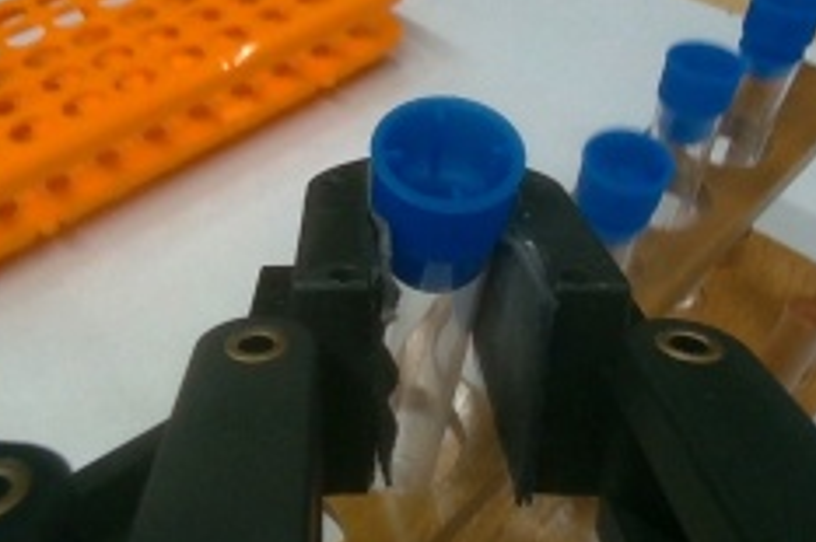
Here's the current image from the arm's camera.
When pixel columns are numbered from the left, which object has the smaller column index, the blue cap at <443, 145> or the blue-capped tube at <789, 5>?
the blue cap

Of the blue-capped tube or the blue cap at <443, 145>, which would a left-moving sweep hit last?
the blue cap

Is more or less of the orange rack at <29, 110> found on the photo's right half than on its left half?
less

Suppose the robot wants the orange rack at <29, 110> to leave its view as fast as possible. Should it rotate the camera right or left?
right

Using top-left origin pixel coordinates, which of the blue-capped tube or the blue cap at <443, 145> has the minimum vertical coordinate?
the blue-capped tube

